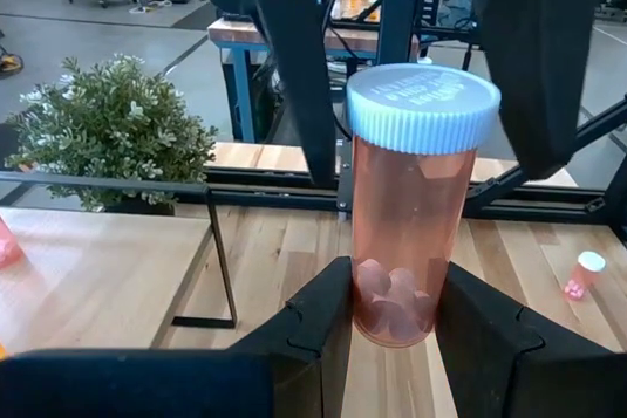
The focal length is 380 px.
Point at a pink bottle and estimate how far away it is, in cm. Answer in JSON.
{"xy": [410, 207], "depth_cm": 7.5}
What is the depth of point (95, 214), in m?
0.317
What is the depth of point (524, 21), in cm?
8.7
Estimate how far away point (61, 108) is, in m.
0.367
